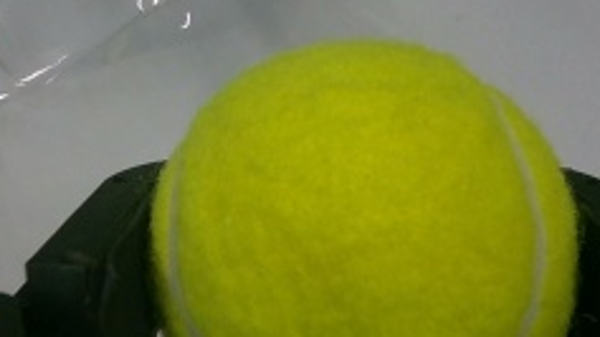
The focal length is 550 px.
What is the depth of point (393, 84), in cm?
7.9
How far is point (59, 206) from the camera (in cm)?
23.8
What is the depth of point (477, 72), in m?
0.269
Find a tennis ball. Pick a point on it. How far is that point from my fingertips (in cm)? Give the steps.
Where the fingertips would meet: at (345, 208), depth ≈ 11.2 cm
Tennis ball: at (365, 221), depth ≈ 6.9 cm
Ahead = object depth - fingertip depth = 6.9 - 11.2 = -4.3 cm
Right of the fingertips ≈ -0.1 cm
Down from the fingertips ≈ -0.2 cm
Distance = √(ahead² + right² + down²) = √((-4.3)² + (-0.1)² + (-0.2)²) = 4.3 cm
